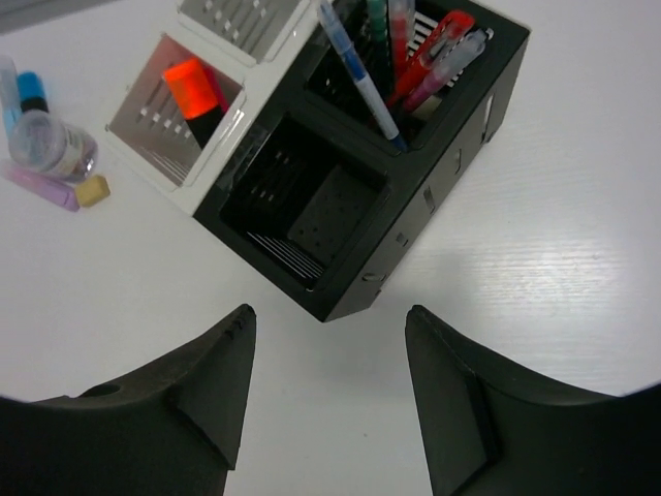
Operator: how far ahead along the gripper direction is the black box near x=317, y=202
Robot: 0.176 metres
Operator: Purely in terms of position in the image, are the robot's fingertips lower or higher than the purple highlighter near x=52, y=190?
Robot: lower
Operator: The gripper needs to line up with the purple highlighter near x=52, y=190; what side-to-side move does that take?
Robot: 0.299 metres to the left
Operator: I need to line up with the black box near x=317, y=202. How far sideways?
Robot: 0.012 metres to the left
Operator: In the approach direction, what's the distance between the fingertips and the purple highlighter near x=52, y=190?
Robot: 0.256 metres
